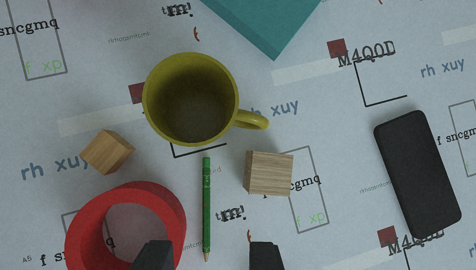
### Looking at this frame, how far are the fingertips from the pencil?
roughly 7.7 inches

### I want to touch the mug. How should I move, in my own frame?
1.7 inches to the left, 1.1 inches up and 8.3 inches forward

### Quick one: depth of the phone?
roughly 12.2 inches

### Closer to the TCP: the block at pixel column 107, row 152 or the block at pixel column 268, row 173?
the block at pixel column 268, row 173

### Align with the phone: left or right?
right

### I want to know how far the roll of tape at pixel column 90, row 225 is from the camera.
roughly 9.0 inches

